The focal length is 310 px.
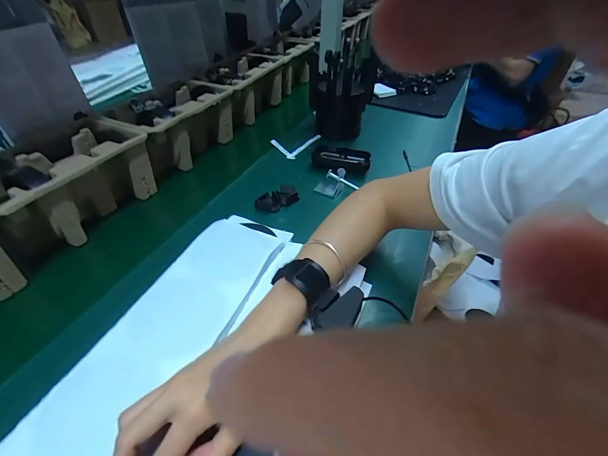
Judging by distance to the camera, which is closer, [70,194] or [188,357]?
[188,357]

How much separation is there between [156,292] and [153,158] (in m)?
0.277

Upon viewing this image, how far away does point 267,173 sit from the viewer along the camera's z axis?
1.959ft

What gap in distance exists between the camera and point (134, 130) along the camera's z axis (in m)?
0.503

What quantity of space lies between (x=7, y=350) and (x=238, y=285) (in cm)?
30.7

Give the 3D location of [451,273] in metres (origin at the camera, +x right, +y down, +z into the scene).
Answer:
(0.347, 0.106, 0.727)

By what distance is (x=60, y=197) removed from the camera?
1.324 ft

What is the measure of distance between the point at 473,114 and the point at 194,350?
126.5 cm

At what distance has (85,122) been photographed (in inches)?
20.49

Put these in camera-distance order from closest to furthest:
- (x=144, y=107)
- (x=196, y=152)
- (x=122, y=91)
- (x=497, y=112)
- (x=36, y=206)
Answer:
(x=36, y=206)
(x=144, y=107)
(x=196, y=152)
(x=122, y=91)
(x=497, y=112)

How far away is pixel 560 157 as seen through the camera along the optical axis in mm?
219

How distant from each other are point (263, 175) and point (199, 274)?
27.5cm

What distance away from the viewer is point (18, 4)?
0.559 meters

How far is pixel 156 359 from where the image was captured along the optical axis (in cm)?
30.2

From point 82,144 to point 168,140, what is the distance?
0.419 feet

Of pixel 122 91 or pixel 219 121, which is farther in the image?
pixel 122 91

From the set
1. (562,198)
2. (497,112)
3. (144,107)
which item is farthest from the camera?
(497,112)

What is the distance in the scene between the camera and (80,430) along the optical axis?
0.843 feet

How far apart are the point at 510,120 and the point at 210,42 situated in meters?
1.128

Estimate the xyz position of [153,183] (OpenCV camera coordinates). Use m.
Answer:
(-0.262, -0.077, 0.538)

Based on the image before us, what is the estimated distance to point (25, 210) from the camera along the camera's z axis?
0.376 metres

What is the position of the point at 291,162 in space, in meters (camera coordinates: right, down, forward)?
(-0.026, -0.132, 0.622)

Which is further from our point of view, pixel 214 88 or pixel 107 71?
pixel 107 71
